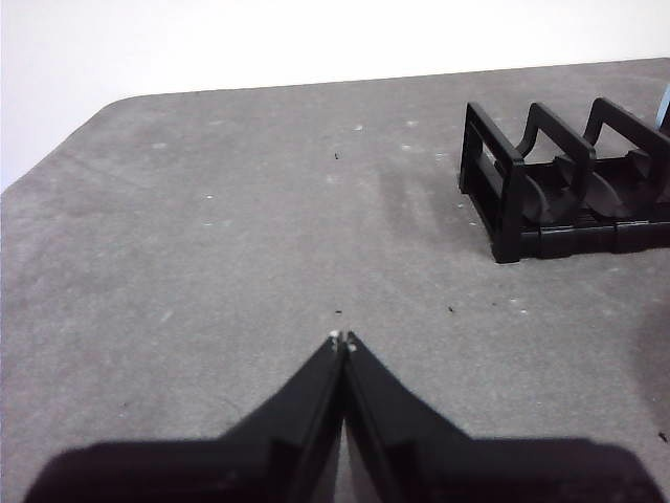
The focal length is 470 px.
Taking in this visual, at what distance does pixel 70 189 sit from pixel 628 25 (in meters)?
0.78

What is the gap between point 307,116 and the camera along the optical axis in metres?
0.62

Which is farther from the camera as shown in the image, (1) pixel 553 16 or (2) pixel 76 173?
(1) pixel 553 16

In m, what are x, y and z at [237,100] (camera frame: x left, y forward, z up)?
(0.154, 0.695, 0.222)

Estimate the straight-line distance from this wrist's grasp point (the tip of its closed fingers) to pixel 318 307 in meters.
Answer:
0.18

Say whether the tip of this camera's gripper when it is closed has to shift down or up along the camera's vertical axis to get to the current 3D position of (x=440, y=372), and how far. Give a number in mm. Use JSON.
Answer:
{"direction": "down", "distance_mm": 40}

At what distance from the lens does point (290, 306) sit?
0.32m

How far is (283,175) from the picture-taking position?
1.577 ft

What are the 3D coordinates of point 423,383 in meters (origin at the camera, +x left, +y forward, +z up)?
(-0.044, 0.261, -0.072)

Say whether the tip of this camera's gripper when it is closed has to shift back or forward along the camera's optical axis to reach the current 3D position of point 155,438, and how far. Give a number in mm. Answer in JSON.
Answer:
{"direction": "forward", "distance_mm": 111}

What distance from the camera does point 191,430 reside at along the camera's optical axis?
0.25m

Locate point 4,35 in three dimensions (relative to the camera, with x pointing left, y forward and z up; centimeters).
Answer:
(48.9, 68.3, 31.4)

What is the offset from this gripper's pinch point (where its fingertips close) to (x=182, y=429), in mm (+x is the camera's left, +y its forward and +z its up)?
(83, 115, -65)

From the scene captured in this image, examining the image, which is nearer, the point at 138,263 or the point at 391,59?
the point at 138,263

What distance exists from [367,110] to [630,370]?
45.9cm

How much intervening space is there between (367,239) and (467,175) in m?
0.11

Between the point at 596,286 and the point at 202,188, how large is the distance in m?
0.35

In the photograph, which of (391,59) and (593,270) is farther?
(391,59)

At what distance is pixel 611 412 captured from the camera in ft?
0.78

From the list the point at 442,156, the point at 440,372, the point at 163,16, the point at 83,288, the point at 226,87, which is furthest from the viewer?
the point at 226,87

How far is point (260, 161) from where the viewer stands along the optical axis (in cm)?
51.3

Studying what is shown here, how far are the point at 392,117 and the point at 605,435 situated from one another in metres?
0.45

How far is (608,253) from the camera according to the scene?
1.124 feet

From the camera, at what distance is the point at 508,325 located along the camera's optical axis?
0.958ft

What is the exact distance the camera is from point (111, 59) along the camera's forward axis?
711 millimetres

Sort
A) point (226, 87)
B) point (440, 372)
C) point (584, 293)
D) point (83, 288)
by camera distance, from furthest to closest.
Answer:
point (226, 87) → point (83, 288) → point (584, 293) → point (440, 372)

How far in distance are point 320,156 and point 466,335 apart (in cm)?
29.1
